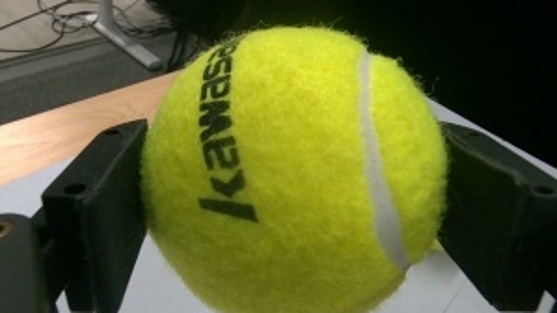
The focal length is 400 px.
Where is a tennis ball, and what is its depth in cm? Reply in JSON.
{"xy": [295, 161], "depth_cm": 7.3}
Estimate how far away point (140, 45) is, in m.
1.885
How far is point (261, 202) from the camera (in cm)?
7.5
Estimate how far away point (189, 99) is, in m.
0.083
